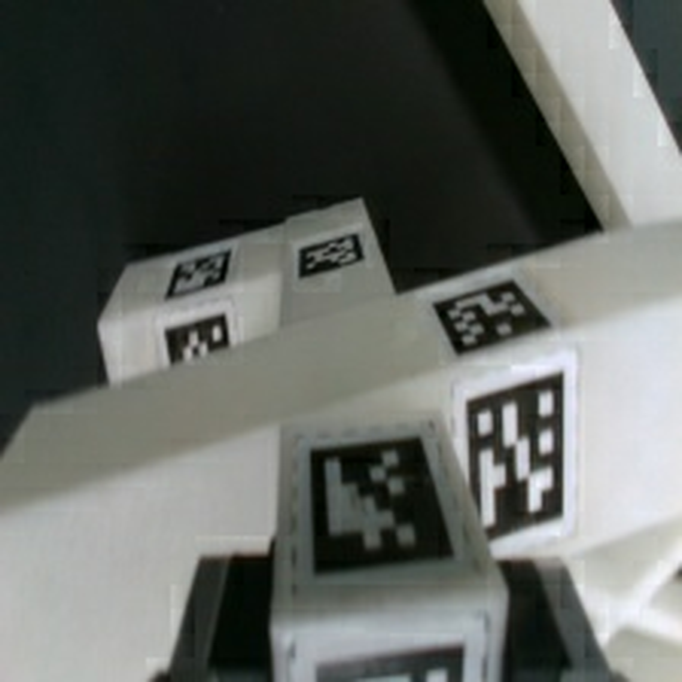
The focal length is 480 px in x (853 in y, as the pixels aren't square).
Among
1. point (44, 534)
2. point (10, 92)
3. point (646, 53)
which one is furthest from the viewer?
point (646, 53)

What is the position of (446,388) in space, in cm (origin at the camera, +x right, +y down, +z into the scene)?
(2.1, 0.6, 10.2)

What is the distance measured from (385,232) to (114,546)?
4.82 inches

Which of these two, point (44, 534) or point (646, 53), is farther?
point (646, 53)

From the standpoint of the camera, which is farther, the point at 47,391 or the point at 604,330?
the point at 47,391

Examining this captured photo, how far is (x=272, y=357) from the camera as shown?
113mm

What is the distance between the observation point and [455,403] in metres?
0.103

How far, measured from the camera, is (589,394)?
0.107m

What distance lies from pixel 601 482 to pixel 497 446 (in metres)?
0.027

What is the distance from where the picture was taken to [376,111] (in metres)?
0.184

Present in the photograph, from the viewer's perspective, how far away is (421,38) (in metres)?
0.180

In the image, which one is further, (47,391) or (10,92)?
(47,391)

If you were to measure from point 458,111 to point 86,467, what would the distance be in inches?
5.72

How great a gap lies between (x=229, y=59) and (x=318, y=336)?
8.9 centimetres

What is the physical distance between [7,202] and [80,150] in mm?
29

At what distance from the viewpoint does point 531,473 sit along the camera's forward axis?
0.108 metres

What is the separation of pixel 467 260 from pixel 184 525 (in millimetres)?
135

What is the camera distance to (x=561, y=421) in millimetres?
107

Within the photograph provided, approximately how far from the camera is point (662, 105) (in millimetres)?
195

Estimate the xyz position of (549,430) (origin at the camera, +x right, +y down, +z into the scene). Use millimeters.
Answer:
(45, 12, 107)

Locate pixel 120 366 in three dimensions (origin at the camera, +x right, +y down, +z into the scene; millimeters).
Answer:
(-70, 5, 150)

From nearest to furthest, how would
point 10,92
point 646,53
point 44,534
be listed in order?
1. point 44,534
2. point 10,92
3. point 646,53

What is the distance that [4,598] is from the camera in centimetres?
9.8
